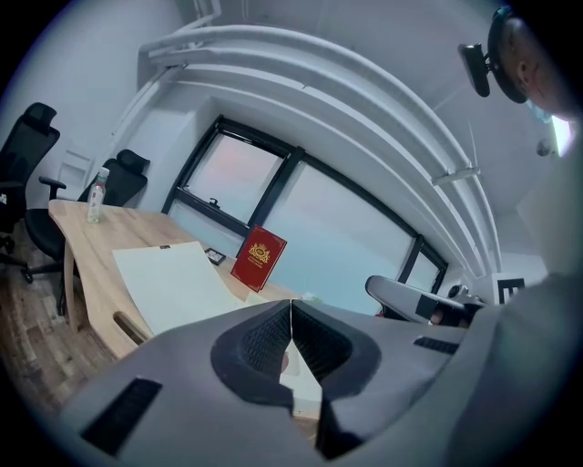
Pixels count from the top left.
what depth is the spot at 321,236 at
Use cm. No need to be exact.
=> 127
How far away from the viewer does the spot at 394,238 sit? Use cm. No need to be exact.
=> 134
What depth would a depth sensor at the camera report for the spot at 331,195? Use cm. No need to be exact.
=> 126
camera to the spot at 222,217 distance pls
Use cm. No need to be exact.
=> 114
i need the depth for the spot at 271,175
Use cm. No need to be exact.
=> 119
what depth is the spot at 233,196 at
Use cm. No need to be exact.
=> 118
